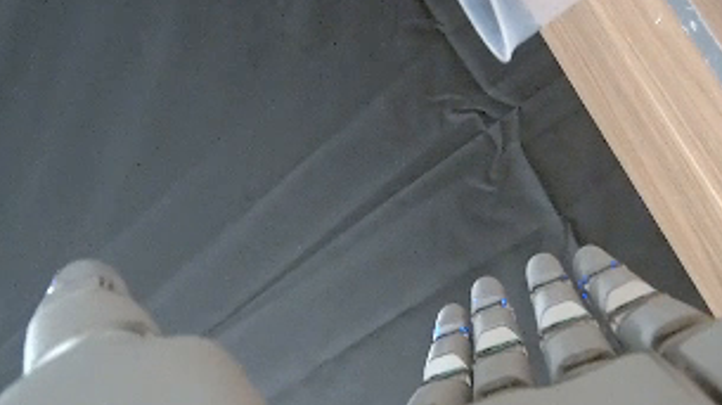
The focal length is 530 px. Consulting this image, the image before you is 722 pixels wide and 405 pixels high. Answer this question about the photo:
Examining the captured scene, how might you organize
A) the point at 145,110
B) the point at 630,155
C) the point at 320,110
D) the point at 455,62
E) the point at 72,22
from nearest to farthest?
1. the point at 630,155
2. the point at 455,62
3. the point at 320,110
4. the point at 145,110
5. the point at 72,22

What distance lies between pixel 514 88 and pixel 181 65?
42.0 centimetres

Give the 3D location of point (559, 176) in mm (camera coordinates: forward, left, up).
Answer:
(503, -198, 23)

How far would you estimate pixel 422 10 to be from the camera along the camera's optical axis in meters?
0.59

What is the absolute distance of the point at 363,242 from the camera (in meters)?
0.57

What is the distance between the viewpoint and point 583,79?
46.8 centimetres

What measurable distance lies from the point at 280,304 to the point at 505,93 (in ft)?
1.06

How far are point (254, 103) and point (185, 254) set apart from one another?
186 millimetres

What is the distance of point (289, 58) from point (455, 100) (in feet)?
0.69

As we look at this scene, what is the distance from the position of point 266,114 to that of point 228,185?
0.09 meters

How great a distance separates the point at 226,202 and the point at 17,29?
43.5cm

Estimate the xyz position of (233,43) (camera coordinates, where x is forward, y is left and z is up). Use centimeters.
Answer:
(68.3, 15.0, 17.4)

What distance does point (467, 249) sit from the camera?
52.7 centimetres

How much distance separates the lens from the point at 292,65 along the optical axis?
0.65 meters

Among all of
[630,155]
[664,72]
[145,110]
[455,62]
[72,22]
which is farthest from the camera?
[72,22]

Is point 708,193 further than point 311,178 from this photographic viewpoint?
No

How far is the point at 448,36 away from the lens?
22.57 inches

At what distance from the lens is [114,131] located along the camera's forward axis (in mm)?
736

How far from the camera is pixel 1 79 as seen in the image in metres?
0.84

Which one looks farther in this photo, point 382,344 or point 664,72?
point 382,344

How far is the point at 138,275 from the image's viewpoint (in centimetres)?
68.3

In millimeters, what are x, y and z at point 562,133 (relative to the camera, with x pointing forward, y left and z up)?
(509, -201, 62)

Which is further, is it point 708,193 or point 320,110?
point 320,110
